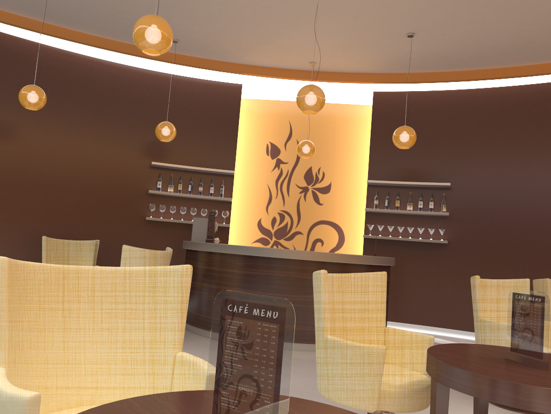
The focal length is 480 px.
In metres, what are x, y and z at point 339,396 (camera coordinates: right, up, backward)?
(0.32, -0.96, -2.43)

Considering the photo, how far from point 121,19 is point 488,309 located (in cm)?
570

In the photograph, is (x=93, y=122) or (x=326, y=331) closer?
(x=326, y=331)

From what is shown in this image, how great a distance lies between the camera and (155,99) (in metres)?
7.75

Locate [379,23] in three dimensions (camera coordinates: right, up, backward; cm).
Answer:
(130, 230, -599)

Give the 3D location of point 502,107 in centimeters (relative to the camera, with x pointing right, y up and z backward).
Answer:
(343, 150, -719)

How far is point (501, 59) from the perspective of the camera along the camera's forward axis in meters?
6.75

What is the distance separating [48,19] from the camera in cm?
663

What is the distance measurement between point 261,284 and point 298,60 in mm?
3785

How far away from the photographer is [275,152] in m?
8.72

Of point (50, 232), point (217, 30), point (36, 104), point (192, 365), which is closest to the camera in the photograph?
point (192, 365)

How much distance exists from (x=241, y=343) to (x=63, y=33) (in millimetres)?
7115

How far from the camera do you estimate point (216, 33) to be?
21.8 ft

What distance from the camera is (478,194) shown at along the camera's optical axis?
23.7 feet

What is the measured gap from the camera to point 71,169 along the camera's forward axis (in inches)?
282

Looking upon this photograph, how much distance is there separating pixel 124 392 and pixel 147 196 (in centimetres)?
601

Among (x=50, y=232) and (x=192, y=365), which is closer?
(x=192, y=365)

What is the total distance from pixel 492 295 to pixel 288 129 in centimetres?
526

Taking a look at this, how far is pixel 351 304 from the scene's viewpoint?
2.99 metres

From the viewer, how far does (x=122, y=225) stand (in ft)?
24.5

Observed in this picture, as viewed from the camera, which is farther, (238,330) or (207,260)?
(207,260)

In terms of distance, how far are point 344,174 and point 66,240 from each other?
4.71 m

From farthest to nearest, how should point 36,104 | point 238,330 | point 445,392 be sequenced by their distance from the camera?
point 36,104 → point 445,392 → point 238,330
